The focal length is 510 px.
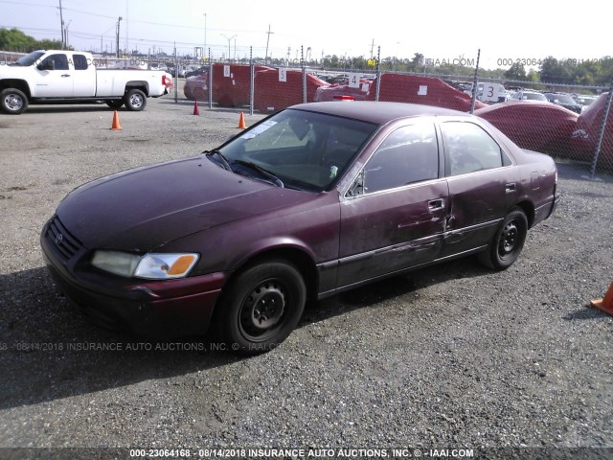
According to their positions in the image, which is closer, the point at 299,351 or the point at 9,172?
the point at 299,351

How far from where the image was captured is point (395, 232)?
3.89 metres

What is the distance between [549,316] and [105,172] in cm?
669

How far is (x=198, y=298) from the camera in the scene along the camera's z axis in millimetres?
2992

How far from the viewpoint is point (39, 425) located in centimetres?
266

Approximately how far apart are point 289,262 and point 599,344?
8.22 feet

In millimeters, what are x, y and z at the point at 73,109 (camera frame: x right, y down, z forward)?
(-8124, -4187, 17750)

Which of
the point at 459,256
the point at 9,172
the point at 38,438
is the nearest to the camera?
the point at 38,438

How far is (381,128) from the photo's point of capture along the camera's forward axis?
13.1ft

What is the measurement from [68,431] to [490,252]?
3926 mm

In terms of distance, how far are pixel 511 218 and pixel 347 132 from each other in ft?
6.69

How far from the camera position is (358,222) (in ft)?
12.0

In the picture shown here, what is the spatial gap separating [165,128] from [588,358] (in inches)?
484

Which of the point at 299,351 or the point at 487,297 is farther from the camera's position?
the point at 487,297

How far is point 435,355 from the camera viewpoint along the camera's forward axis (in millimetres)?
3600

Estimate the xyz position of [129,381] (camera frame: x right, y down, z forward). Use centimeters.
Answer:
(-106, 91, 306)

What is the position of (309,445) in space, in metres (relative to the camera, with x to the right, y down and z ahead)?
(0.02, 1.12, 2.66)

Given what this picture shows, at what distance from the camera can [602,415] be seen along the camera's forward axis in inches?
121

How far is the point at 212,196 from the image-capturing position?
3.44 m

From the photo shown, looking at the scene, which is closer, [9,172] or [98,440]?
[98,440]

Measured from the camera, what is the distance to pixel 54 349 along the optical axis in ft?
10.8

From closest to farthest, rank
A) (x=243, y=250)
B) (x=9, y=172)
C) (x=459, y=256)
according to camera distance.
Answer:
(x=243, y=250) < (x=459, y=256) < (x=9, y=172)

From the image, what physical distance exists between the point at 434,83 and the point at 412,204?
11.3 m
